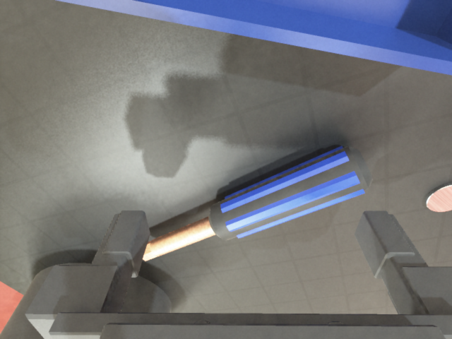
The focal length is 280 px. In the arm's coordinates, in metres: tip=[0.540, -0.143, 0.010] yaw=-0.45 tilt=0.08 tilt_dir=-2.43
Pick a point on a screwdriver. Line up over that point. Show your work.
Screwdriver: pixel (275, 200)
Where the gripper would land: (252, 216)
Offset right in the picture: about 0.010 m
Offset up in the picture: about 0.008 m
Picture right, in the arm's axes = (cos(yaw), sin(yaw)) = (cos(-0.45), sin(-0.45)) = (0.900, -0.435)
Picture up, in the arm's axes = (-sin(yaw), cos(yaw)) = (0.435, 0.900)
Move = offset right * picture right + offset up * picture up = 0.010 * (0.900, -0.435) + 0.008 * (0.435, 0.900) = (0.012, 0.003) m
Target = tip + move = (0.540, -0.143) + (0.012, 0.003) = (0.552, -0.140) m
Distance to move = sqrt(0.012^2 + 0.003^2) = 0.012 m
Lined up before the move (within 0.02 m)? 0.012 < 0.02, so yes
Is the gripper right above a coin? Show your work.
Coin: pixel (440, 198)
Where the gripper would land: (252, 216)
Offset right in the picture: about 0.093 m
Offset up in the picture: about -0.004 m
Picture right, in the arm's axes = (cos(yaw), sin(yaw)) = (cos(-0.45), sin(-0.45)) = (0.900, -0.435)
Picture up, in the arm's axes = (-sin(yaw), cos(yaw)) = (0.435, 0.900)
Move = offset right * picture right + offset up * picture up = 0.093 * (0.900, -0.435) + (-0.004) * (0.435, 0.900) = (0.082, -0.044) m
Target = tip + move = (0.540, -0.143) + (0.082, -0.044) = (0.622, -0.187) m
Distance to move = sqrt(0.082^2 + (-0.044)^2) = 0.093 m
Lined up (within 0.02 m)? 0.093 >= 0.02, so no
